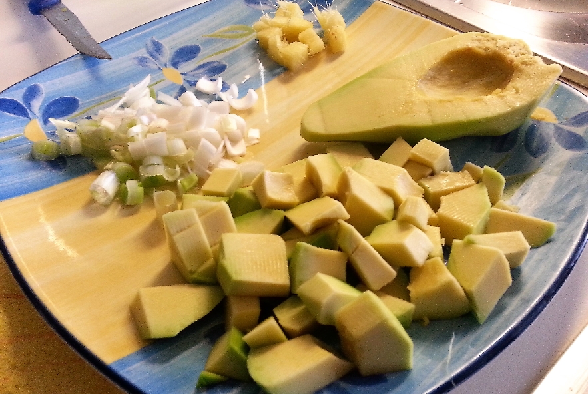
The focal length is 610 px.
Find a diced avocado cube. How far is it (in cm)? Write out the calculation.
Position in the image: (172, 307)
Opposite edges: (134, 319), (223, 293)
Apparent size = √((223 - 134)² + (319 - 293)²) = 93 px
True size ≈ 3.0 cm
Depth = focal length · true size / apparent size = 610 · 3.0 / 93 = 19.7 cm
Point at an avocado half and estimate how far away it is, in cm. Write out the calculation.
Position in the image: (436, 94)
Opposite edges: (302, 122), (560, 68)
Apparent size = √((560 - 302)² + (122 - 68)²) = 264 px
True size ≈ 11.0 cm
Depth = focal length · true size / apparent size = 610 · 11.0 / 264 = 25.4 cm
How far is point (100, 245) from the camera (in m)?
0.23
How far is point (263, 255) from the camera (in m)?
0.20
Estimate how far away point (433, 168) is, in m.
0.23
